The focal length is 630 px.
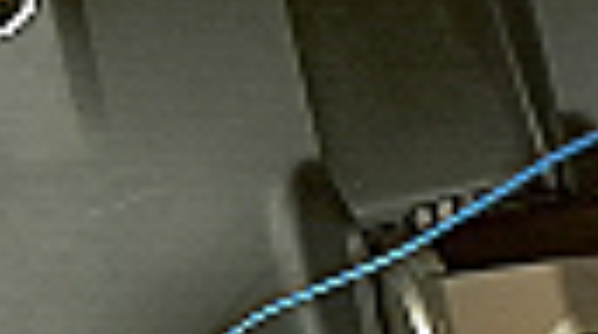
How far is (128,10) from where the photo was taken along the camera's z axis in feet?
1.333

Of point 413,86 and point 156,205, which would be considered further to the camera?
point 413,86

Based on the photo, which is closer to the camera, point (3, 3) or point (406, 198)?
point (3, 3)

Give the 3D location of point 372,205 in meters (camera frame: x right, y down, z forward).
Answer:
(0.052, 0.027, 0.438)

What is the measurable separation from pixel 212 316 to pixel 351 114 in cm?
17.2

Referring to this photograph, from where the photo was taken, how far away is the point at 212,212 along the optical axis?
0.390 metres

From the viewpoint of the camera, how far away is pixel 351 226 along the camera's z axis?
0.376 m

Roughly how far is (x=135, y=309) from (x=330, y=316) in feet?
0.369

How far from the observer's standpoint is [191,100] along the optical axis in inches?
15.84

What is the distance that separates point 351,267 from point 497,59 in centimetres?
22.6

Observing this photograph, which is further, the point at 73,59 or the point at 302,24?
the point at 302,24

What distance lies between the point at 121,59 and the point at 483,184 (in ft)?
0.858

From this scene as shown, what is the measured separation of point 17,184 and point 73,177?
29 mm

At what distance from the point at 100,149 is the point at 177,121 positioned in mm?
47

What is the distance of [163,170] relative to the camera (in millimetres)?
392

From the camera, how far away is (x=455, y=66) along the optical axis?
48.0cm

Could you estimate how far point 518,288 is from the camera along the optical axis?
0.879ft

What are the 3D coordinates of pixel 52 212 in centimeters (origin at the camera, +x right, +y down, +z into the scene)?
(-13.9, 2.7, 37.8)

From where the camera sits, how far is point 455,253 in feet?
1.159

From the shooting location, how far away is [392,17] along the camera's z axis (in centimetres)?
47.9

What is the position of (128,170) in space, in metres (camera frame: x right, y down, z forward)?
(-0.099, 0.003, 0.389)
